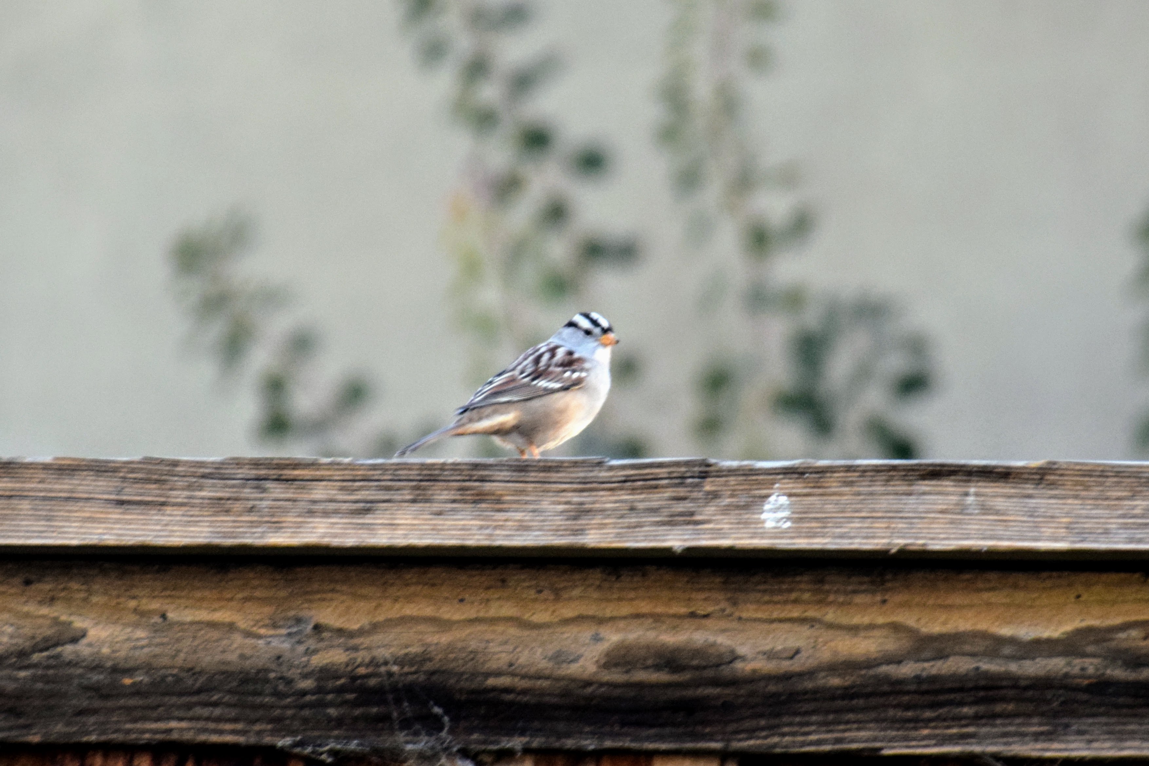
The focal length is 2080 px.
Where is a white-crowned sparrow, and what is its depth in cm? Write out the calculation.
Position in the image: (540, 392)
Edge pixels: (395, 456), (616, 341)
Span in the image = √((616 - 395)² + (456 - 341)²) = 249 px
Actual span ≈ 15.5 cm
Distance = focal length × actual span / span in the image = 2080 × 15.5 / 249 = 129.5 cm
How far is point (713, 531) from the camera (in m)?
0.808
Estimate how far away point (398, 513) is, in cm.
81.8
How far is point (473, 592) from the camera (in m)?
0.835
